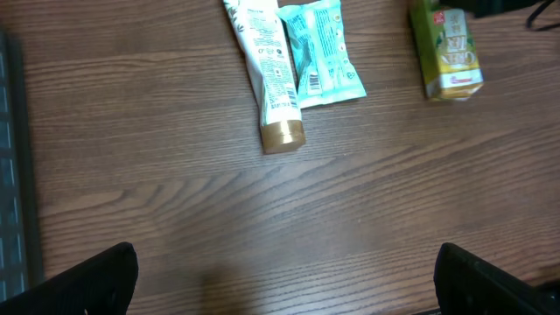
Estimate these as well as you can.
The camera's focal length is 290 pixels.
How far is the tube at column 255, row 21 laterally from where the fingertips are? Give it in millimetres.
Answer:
left: 29 millimeters
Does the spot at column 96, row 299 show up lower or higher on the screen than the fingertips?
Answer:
lower
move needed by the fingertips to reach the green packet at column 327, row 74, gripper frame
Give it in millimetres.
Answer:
right: 56 millimeters, up: 12 millimeters, forward: 279 millimeters
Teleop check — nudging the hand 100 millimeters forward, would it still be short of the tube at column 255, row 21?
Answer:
yes
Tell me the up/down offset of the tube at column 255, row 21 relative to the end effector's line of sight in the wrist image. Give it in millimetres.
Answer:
up: 70 millimeters
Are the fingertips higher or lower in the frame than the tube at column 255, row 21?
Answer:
lower
